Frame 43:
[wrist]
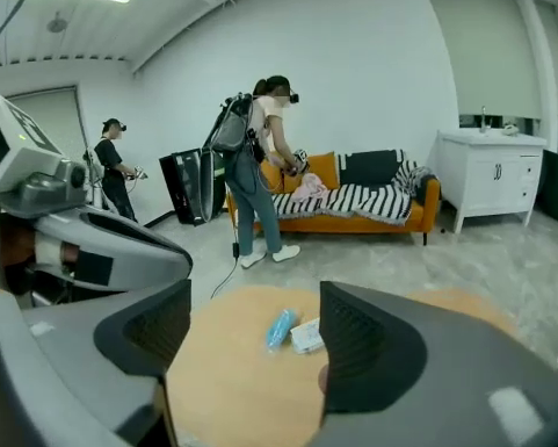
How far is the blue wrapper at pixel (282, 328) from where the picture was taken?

0.46 m.

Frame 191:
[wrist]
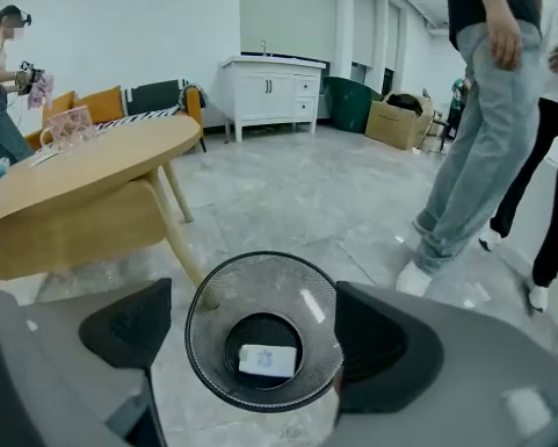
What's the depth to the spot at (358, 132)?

2.15 m.

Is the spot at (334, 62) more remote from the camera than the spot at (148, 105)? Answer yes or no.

Yes.

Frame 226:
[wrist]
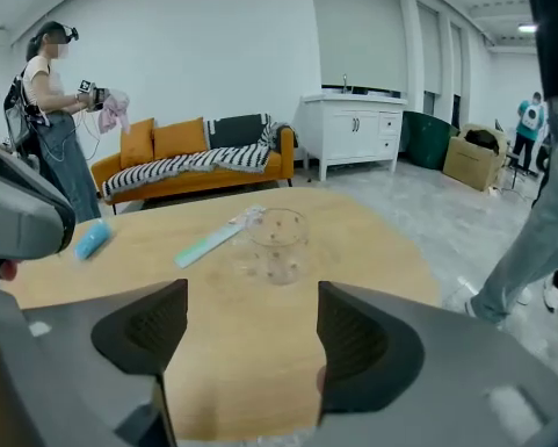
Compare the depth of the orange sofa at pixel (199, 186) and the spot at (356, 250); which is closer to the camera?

The spot at (356, 250).

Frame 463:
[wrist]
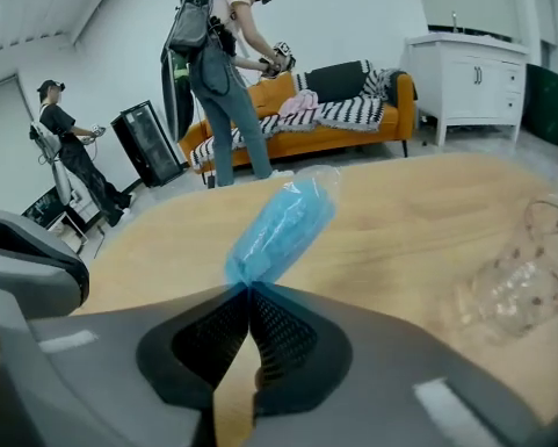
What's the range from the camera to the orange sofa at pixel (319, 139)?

1.02 m.

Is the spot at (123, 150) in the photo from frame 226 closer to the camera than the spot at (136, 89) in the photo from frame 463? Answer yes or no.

Yes.

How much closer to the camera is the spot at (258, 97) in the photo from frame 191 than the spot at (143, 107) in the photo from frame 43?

0.66 m.

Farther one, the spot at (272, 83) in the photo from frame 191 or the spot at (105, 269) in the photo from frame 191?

The spot at (272, 83) in the photo from frame 191.

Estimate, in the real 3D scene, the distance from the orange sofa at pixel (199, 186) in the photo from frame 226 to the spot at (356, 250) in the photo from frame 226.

1.23 m.

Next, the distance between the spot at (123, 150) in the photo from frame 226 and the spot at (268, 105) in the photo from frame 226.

1.55 m.

